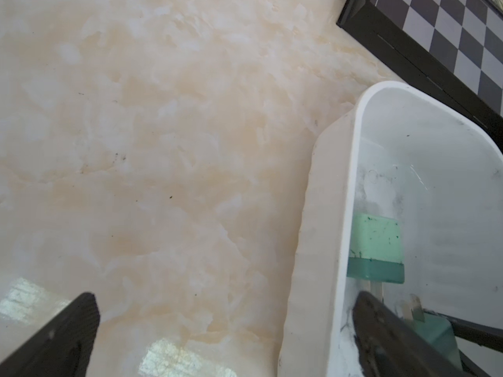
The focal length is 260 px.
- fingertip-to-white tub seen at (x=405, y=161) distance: 23.7 centimetres
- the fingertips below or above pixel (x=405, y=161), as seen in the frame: below
